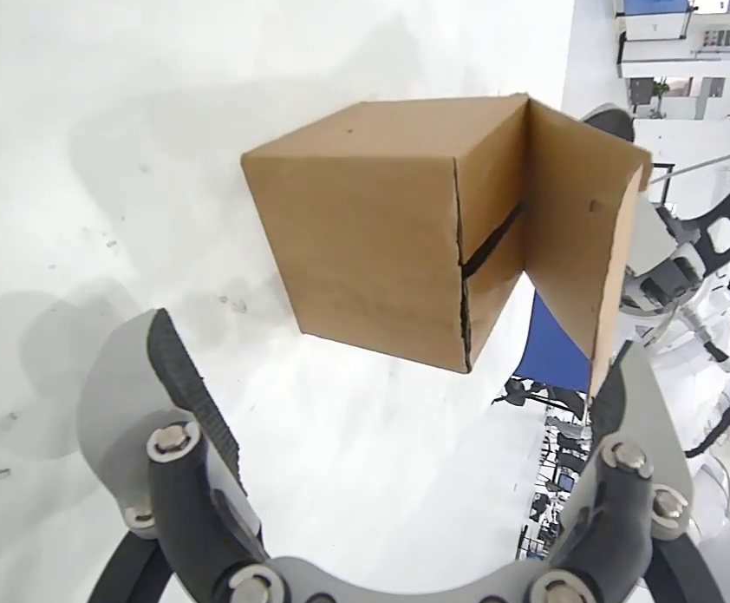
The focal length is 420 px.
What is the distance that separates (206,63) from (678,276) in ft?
0.698

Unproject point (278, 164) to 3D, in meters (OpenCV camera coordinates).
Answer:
(-0.028, -0.045, 0.143)

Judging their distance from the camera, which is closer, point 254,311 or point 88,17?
point 88,17

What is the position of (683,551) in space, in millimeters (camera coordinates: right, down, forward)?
(59, 46, 67)

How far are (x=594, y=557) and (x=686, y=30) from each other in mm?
6653

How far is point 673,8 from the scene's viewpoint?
436.4cm

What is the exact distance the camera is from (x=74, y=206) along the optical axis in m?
0.110

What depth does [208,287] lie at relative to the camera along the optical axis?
0.147m

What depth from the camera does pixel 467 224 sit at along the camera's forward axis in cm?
12.7

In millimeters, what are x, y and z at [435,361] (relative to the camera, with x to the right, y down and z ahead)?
(27, 23, 158)

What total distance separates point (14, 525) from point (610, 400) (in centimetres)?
15.3

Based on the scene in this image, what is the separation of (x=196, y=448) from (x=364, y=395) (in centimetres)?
18.3

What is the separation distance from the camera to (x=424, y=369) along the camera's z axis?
1.074ft

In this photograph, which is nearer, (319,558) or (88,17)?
(88,17)

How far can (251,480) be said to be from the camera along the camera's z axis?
0.590 ft

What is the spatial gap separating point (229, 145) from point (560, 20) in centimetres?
55.4

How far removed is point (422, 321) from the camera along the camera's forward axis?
15.0 cm

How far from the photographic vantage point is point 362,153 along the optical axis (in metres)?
0.130

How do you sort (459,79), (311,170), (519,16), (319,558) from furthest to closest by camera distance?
1. (519,16)
2. (459,79)
3. (319,558)
4. (311,170)

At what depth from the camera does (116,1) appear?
11.0 cm

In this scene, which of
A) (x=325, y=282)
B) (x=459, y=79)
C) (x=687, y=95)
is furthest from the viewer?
(x=687, y=95)

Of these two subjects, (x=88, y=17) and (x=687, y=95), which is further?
(x=687, y=95)

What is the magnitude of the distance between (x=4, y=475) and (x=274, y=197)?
0.362ft
